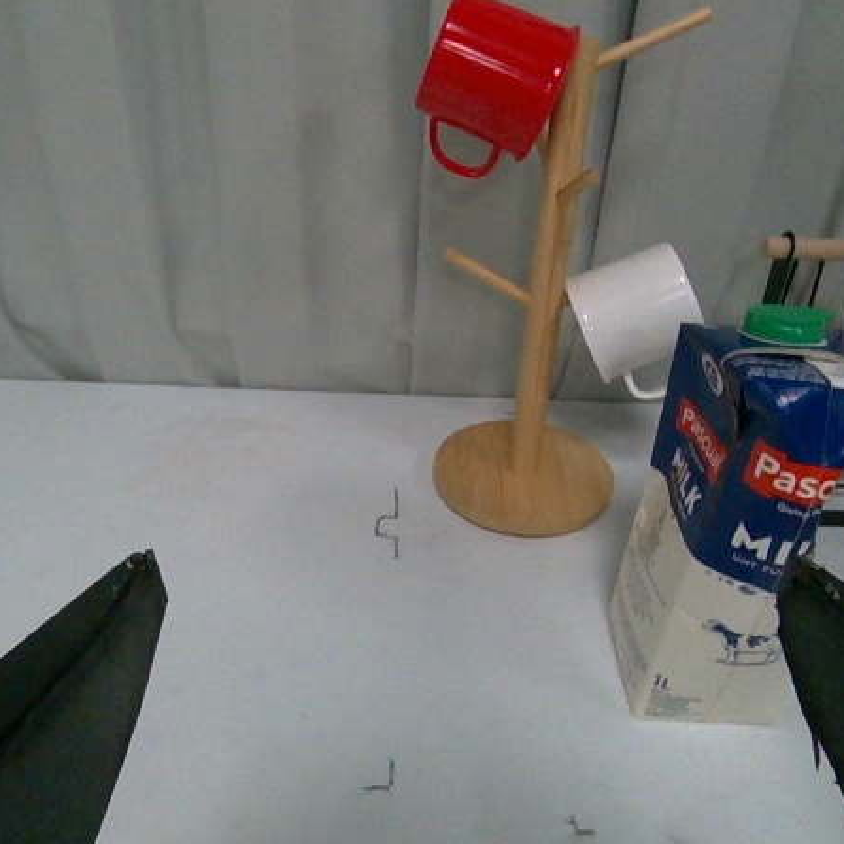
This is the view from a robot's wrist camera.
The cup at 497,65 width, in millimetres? Somewhere near 65 mm.
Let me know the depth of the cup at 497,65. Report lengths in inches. The camera is 14.5 in from the cup at 497,65.
